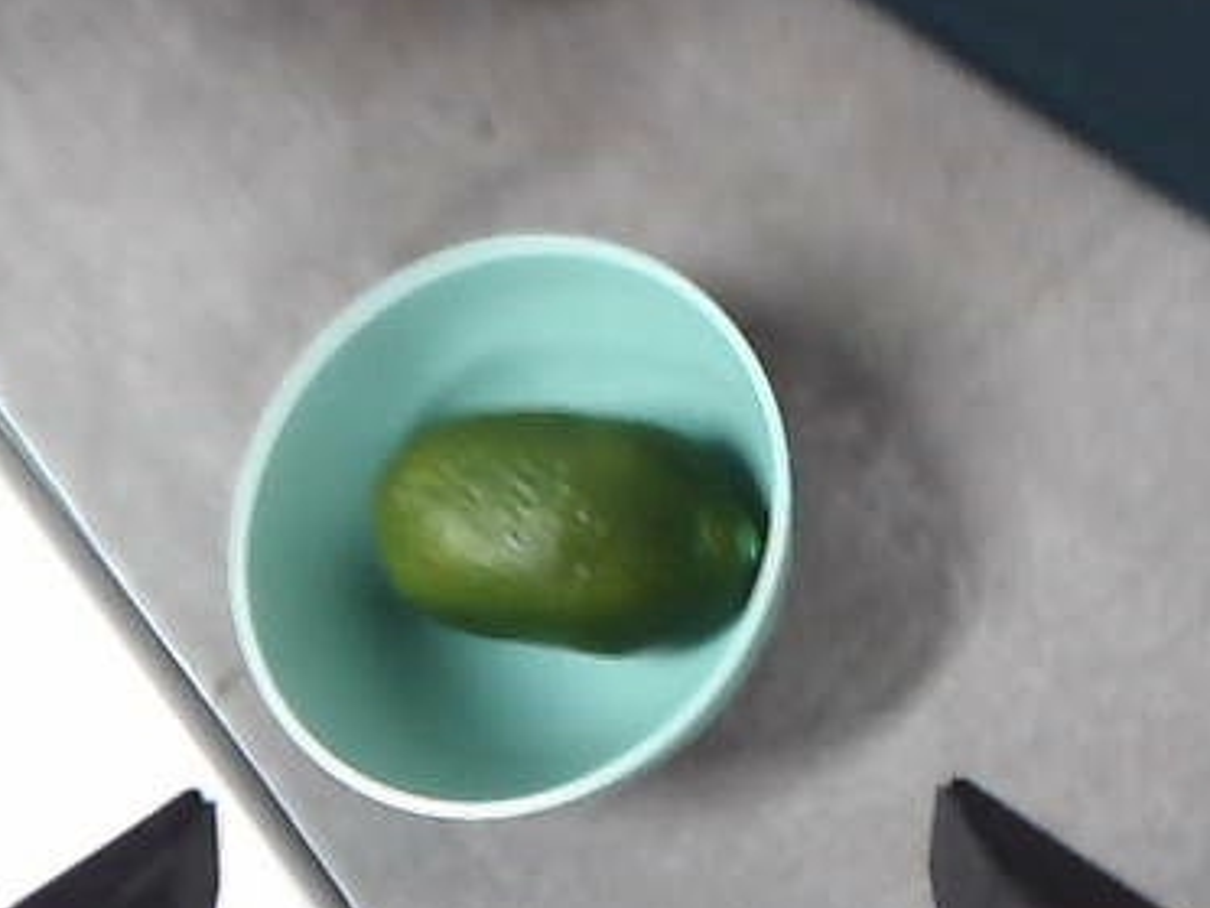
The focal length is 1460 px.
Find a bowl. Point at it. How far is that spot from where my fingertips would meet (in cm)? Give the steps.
Where the fingertips would meet: at (580, 832), depth ~ 12.3 cm
Bowl: at (437, 720), depth ~ 31.8 cm
Forward = object depth - fingertip depth = 31.8 - 12.3 = 19.5 cm
Right of the fingertips ~ -3.0 cm
Down from the fingertips ~ 2.3 cm
Distance = sqrt(forward**2 + right**2 + down**2) = sqrt(19.5**2 + (-3.0)**2 + 2.3**2) = 19.9 cm
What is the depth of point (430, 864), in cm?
33.7
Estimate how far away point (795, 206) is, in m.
0.35
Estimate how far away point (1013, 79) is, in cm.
33.5
